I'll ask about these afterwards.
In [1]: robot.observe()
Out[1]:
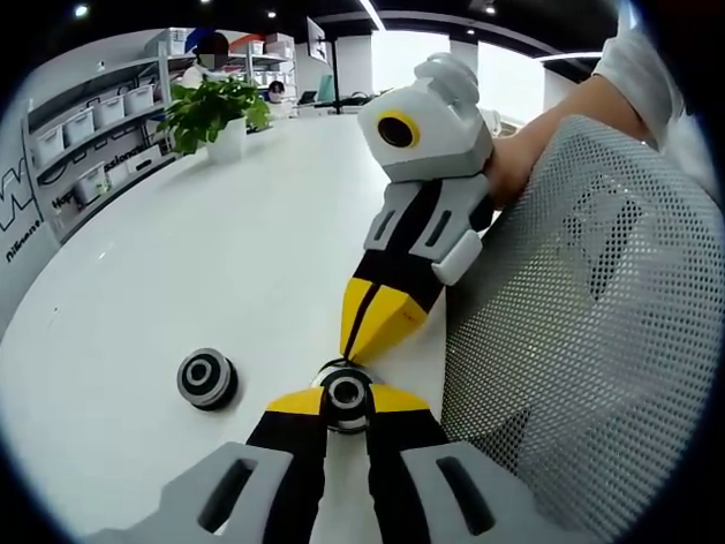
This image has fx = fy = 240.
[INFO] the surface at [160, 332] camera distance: 0.165 meters
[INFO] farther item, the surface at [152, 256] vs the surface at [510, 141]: the surface at [152, 256]
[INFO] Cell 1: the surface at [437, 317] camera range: 0.185 meters
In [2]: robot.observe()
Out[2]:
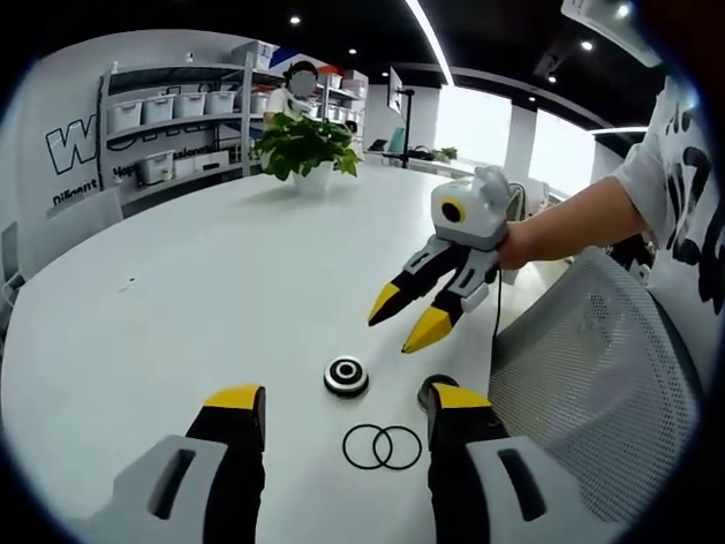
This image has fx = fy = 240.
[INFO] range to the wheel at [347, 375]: 0.218 meters
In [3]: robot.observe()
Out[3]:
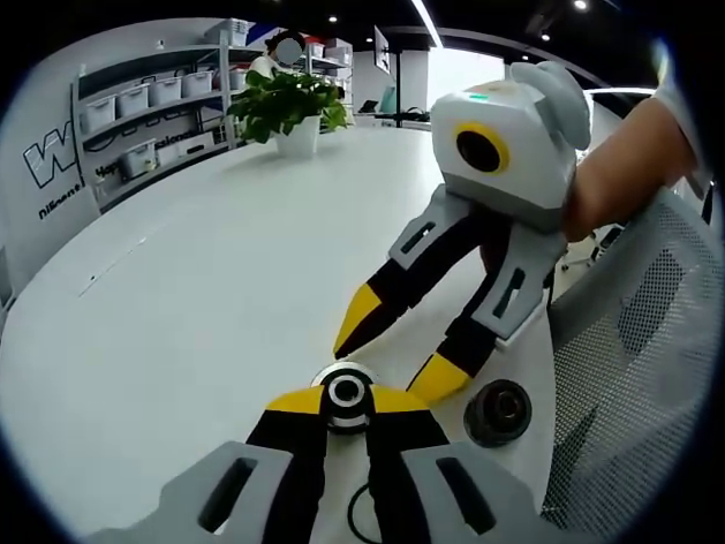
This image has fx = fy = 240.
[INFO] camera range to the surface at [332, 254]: 0.259 meters
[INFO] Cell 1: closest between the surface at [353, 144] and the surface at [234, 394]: the surface at [234, 394]
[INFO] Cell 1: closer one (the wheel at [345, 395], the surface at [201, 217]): the wheel at [345, 395]
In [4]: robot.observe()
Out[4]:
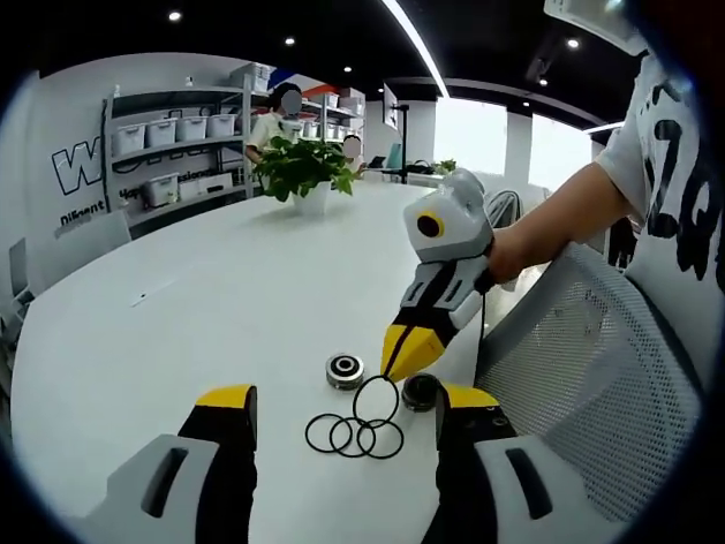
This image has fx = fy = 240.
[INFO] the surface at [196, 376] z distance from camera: 0.233 meters
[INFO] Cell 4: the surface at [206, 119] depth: 1.593 meters
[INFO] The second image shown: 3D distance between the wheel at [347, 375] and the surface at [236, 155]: 2.915 meters
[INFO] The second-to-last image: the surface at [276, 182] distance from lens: 0.472 meters
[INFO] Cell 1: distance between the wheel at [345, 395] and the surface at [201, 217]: 0.363 meters
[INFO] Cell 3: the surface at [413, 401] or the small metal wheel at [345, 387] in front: the surface at [413, 401]
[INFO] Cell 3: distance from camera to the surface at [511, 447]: 0.102 meters
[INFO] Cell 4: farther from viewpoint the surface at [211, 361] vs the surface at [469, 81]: the surface at [469, 81]
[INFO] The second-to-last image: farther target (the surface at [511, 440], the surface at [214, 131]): the surface at [214, 131]
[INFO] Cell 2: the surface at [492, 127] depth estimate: 3.915 meters
